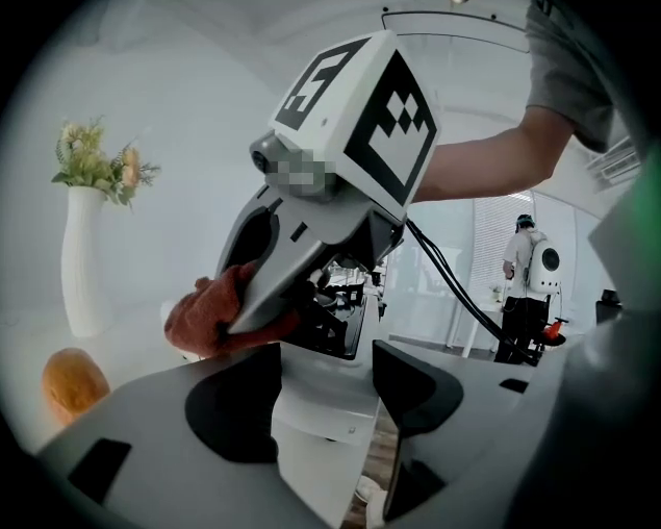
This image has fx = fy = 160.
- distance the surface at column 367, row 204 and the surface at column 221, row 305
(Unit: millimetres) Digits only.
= 115
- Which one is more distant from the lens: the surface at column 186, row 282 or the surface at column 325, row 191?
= surface at column 186, row 282
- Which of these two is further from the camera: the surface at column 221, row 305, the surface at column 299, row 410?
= surface at column 221, row 305
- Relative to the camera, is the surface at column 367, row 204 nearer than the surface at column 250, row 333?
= Yes.
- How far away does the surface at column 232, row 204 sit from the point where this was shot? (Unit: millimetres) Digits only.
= 926
